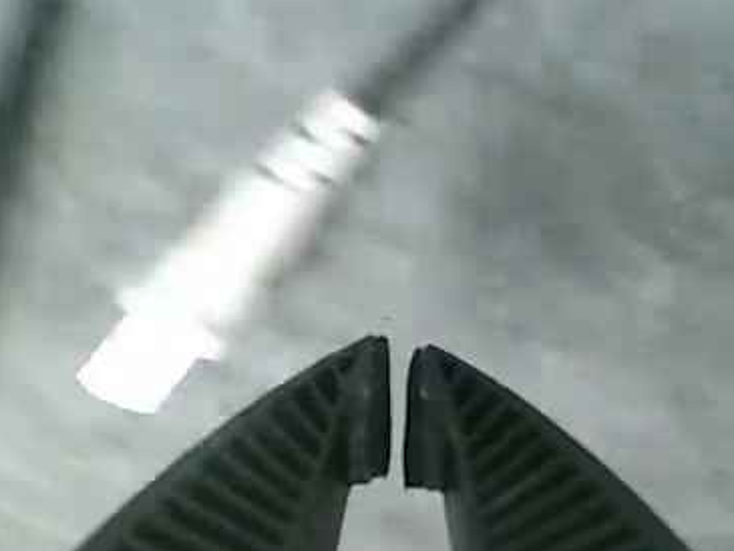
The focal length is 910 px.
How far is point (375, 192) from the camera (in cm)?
14.2
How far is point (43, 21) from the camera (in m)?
0.13
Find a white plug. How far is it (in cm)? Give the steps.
Location: (268, 212)
Edge pixels: (198, 223), (265, 287)
Apparent span = sqrt((265 - 198)^2 + (287 - 223)^2) = 93 px
Physical span: about 1.5 cm
Distance = focal length * physical span / apparent span = 910 * 1.5 / 93 = 14.7 cm
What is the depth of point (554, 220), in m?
0.14
